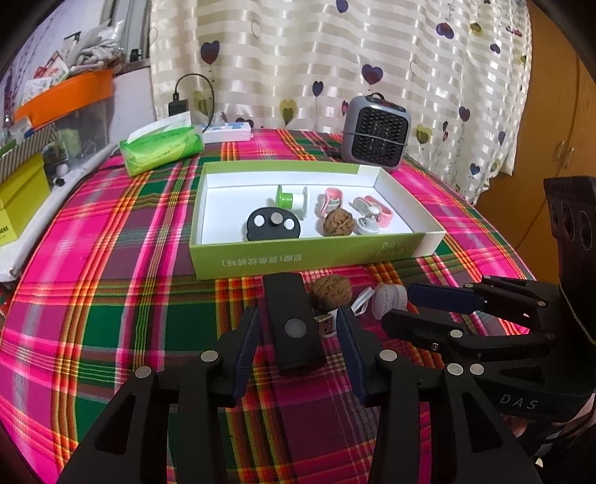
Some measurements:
How far is the black bar-shaped block at column 294, row 324 to the surface at column 234, row 300 in centimeters? Digits only.
5.4
How far is the surface at column 157, row 257 to the surface at column 134, row 260 in centimeters? Digits only.
2.4
How far is the plaid tablecloth at column 112, row 298 to the surface at column 207, row 159 in centimeters? Digits only.
26.6
How far is the surface at column 455, row 304 to the surface at column 328, row 203 in centimeters? Digits only.
15.9
Is the surface at column 157, row 257 at a shallower depth than the plaid tablecloth at column 112, row 298? Reply YES or NO.
NO
Which is farther away in this picture, the black bar-shaped block at column 294, row 324 or the surface at column 270, row 268?
surface at column 270, row 268
Distance from camera: which is greater, the surface at column 455, row 304 or the surface at column 207, row 159?
surface at column 207, row 159
